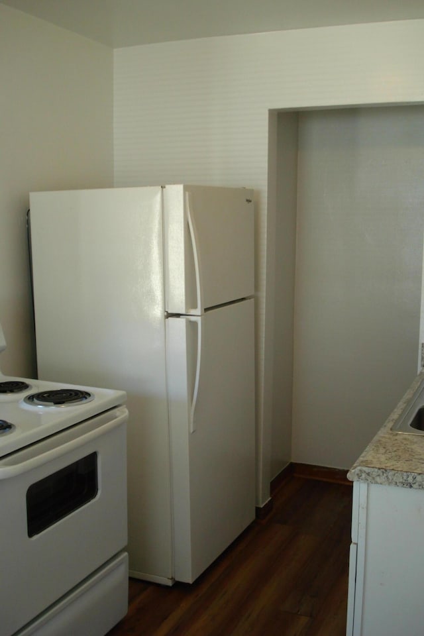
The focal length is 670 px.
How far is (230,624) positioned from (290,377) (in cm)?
166

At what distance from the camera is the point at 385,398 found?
3793mm

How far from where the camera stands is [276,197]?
3.41 m

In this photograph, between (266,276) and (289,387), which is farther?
(289,387)

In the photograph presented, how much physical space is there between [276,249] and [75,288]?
50.5 inches

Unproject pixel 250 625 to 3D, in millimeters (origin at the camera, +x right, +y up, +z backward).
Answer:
(144, -1163, -2533)

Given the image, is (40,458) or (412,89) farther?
(412,89)

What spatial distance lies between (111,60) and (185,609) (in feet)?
8.51

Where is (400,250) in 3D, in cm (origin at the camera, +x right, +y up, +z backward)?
(103, 37, -366)

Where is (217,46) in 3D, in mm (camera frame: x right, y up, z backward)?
(27, 1295, -3191)

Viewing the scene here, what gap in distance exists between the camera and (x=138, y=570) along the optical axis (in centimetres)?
283

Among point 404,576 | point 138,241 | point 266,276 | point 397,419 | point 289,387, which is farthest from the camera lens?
point 289,387

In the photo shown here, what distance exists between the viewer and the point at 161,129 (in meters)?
3.36

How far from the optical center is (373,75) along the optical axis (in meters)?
2.96

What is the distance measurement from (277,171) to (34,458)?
2148 mm

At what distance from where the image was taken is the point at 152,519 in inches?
109

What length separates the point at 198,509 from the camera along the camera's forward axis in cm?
277

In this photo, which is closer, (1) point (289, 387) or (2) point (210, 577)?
(2) point (210, 577)

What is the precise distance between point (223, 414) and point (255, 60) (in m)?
1.65

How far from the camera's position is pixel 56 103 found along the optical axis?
2.99m

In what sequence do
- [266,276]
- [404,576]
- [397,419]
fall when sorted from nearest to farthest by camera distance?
1. [404,576]
2. [397,419]
3. [266,276]

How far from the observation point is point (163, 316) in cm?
262

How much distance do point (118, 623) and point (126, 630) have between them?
0.17ft
